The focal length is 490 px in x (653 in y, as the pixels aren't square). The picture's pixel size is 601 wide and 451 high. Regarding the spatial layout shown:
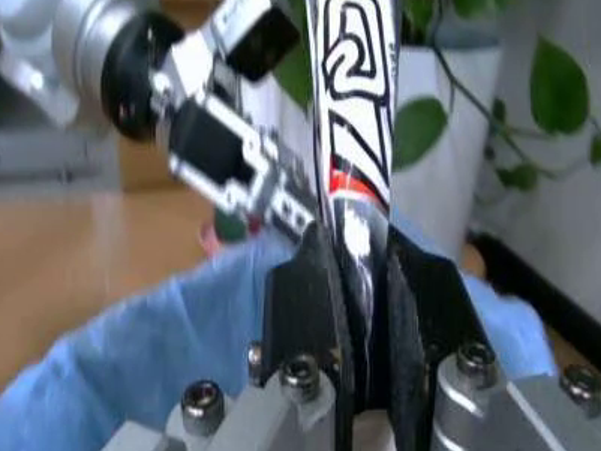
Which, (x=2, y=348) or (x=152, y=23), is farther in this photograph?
(x=2, y=348)

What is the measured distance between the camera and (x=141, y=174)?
4.278ft

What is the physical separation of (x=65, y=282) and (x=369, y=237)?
0.983 metres

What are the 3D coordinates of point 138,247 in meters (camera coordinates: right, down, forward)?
(-0.366, 0.039, 1.101)

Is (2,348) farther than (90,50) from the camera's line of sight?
Yes

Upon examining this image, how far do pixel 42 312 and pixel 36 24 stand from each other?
0.657 meters

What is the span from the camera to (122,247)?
1.096 m

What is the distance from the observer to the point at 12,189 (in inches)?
50.70

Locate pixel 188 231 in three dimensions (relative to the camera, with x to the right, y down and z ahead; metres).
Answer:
(-0.269, 0.012, 1.174)

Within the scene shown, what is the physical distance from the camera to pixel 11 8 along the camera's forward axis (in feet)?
1.142

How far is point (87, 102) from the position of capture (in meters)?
0.356

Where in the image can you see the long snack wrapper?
[348, 50]

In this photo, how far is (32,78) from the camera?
37.0 cm

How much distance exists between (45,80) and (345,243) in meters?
0.331

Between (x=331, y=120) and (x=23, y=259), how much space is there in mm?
1075

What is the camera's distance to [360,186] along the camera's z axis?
0.435ft

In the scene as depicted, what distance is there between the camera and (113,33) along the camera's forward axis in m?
0.330
